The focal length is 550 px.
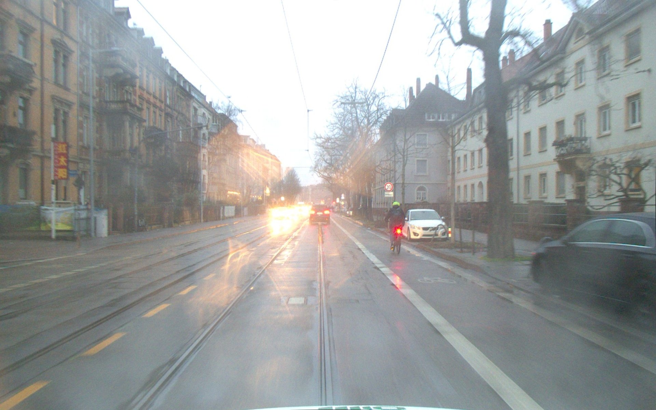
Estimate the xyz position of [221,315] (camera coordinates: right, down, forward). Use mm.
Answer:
(-1676, 1621, 8262)

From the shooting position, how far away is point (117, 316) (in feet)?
26.5

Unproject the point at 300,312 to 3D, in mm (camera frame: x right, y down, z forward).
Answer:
(-497, 1591, 8300)

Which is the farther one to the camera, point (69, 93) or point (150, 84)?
point (150, 84)

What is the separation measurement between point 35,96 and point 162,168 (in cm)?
2260

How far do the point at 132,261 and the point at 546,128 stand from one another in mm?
28921

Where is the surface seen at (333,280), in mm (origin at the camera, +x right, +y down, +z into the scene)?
(6, 1641, 12029)

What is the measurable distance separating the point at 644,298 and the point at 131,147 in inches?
1924

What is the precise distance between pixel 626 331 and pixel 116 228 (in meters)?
28.4

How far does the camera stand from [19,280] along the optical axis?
1278 cm

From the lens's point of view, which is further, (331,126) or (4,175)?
(331,126)

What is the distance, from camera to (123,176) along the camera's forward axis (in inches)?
1836

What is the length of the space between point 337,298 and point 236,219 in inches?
2557

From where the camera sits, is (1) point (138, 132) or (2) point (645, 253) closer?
(2) point (645, 253)

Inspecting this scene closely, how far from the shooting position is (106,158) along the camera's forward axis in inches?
1698

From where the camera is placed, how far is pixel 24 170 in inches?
1264

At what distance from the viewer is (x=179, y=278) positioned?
1253cm

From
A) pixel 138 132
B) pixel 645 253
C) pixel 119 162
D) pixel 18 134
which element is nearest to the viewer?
pixel 645 253

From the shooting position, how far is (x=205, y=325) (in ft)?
24.9

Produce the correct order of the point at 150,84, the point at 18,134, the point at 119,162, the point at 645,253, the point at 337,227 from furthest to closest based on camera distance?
the point at 150,84, the point at 119,162, the point at 337,227, the point at 18,134, the point at 645,253

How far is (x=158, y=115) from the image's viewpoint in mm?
57956

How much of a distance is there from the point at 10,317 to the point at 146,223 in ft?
94.7

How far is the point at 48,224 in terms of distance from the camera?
94.0 ft
